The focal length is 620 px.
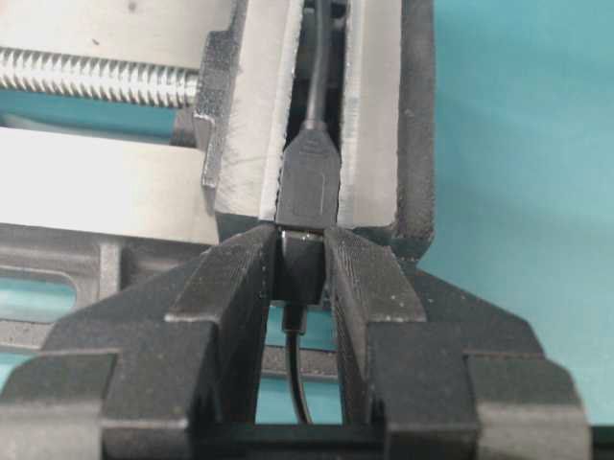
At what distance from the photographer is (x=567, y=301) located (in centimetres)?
26.4

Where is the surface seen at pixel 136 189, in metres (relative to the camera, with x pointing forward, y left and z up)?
(0.224, 0.060, 0.018)

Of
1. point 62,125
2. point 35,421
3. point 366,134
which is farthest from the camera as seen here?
point 62,125

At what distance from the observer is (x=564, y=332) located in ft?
0.851

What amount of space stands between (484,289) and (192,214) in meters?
0.125

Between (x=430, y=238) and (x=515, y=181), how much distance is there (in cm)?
8.8

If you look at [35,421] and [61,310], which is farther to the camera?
[61,310]

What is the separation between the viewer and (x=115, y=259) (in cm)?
22.5

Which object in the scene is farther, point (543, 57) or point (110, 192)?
point (543, 57)

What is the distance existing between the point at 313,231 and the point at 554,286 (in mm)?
127

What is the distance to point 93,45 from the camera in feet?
0.768

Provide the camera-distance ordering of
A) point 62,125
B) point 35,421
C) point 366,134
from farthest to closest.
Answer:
point 62,125
point 366,134
point 35,421

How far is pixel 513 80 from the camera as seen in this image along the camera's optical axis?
293 millimetres

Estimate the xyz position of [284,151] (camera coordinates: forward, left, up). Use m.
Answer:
(0.202, 0.006, 0.028)

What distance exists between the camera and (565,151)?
28.5 centimetres

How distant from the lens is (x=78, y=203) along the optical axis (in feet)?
0.719

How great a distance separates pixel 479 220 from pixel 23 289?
0.616 ft

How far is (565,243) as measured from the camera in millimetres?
272

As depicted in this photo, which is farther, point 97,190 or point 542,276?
point 542,276

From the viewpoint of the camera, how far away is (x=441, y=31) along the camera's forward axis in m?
0.295

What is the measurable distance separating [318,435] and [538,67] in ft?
0.873

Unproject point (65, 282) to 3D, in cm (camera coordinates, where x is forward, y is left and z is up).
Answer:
(23.3, 8.9, -1.6)
